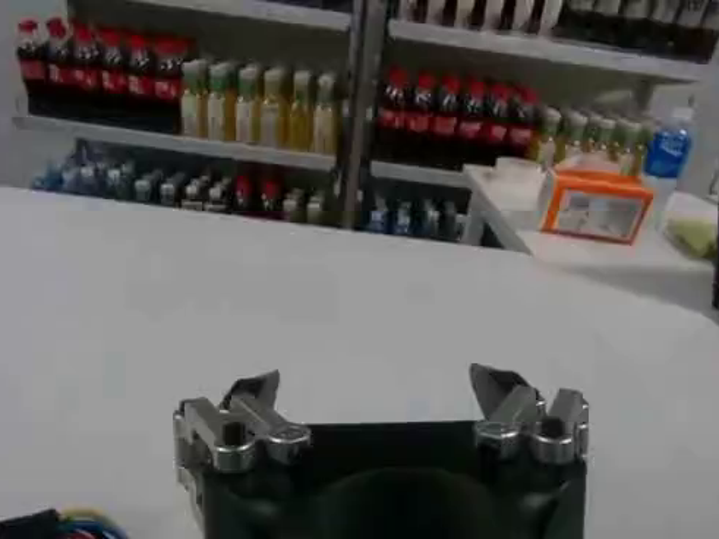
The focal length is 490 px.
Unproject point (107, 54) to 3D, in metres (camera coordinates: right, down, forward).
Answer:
(-0.670, -0.570, 1.299)

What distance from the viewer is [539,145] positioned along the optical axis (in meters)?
1.33

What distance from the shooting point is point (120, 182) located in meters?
1.40

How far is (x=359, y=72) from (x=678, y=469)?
3.576 feet

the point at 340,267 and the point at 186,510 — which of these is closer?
the point at 186,510

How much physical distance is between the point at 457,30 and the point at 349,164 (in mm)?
437

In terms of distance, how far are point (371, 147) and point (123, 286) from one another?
3.122 feet

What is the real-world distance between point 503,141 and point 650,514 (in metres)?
1.19

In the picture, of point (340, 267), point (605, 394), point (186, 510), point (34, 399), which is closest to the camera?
point (186, 510)

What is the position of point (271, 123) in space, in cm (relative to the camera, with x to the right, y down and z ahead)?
(-23.9, -39.7, 133.4)

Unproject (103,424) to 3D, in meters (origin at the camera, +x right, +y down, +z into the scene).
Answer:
(-0.156, 0.094, 0.293)

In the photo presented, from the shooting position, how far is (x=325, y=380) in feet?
1.18

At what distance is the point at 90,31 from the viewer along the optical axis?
1369mm

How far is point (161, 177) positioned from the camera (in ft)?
4.88

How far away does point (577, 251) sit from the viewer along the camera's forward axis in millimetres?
701

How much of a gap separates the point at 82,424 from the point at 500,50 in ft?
4.24

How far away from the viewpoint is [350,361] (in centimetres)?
38.6

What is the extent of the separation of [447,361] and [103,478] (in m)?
0.26

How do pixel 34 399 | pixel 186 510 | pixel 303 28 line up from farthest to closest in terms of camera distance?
pixel 303 28, pixel 34 399, pixel 186 510

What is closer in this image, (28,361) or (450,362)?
(28,361)

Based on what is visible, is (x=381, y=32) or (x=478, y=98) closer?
(x=381, y=32)

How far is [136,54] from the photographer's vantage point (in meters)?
1.30

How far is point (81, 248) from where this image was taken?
1.641 feet
